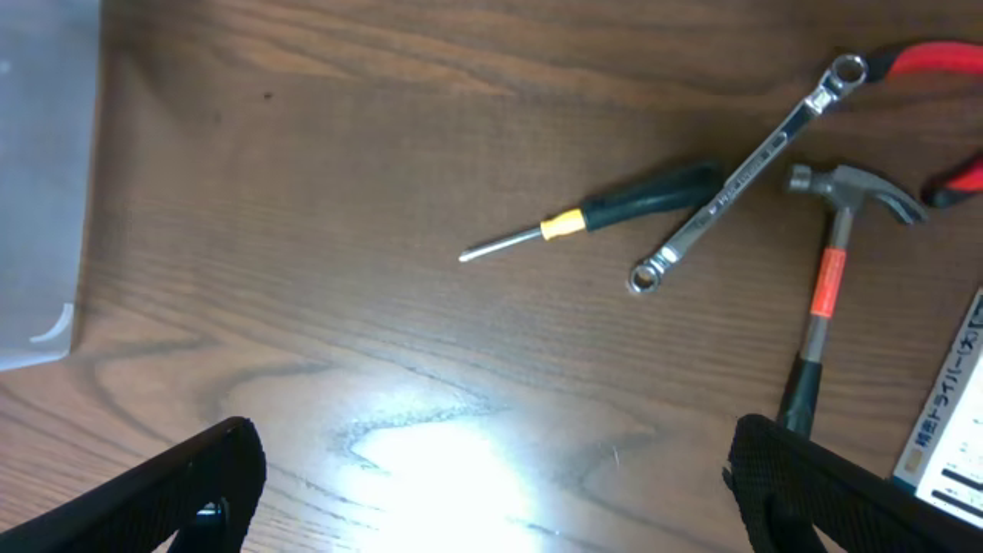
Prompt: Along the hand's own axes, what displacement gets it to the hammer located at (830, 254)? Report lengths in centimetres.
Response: 17.5 centimetres to the right, 2.5 centimetres down, 16.5 centimetres forward

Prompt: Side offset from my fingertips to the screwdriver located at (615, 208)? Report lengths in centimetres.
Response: 6.8 centimetres to the right

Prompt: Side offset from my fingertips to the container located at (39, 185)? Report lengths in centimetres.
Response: 31.9 centimetres to the left

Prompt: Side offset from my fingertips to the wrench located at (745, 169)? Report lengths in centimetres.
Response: 13.7 centimetres to the right

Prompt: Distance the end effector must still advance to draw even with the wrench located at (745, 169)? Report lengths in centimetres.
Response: roughly 19.4 centimetres

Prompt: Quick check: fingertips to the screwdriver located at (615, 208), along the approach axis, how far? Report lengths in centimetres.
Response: roughly 18.7 centimetres

